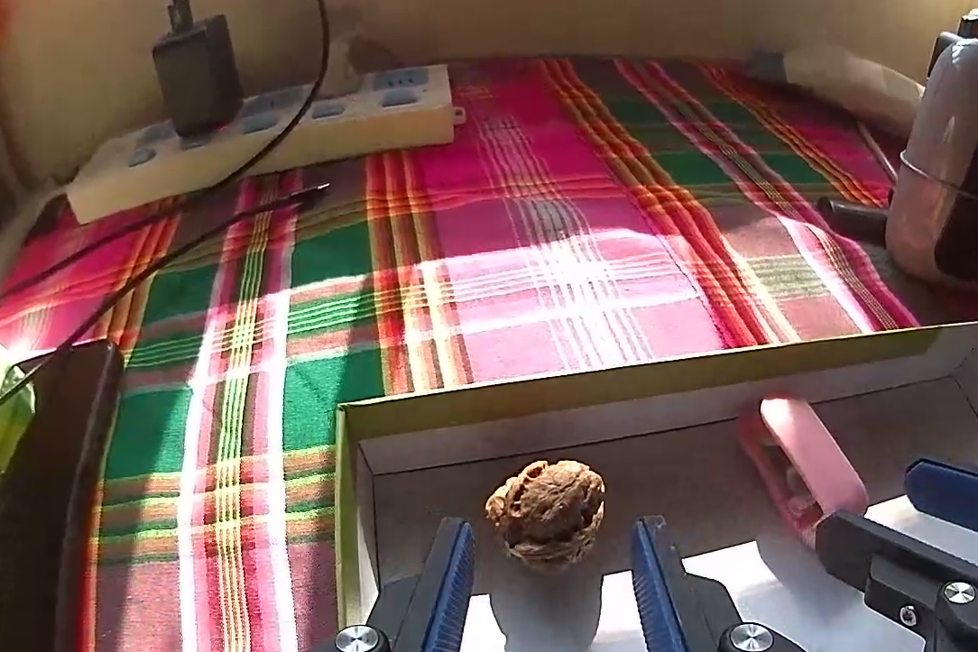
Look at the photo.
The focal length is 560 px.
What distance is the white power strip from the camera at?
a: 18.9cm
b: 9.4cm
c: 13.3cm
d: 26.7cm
d
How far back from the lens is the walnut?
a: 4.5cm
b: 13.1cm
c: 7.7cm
b
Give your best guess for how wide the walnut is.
2.9cm
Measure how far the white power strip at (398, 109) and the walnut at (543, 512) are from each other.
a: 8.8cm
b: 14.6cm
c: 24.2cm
c
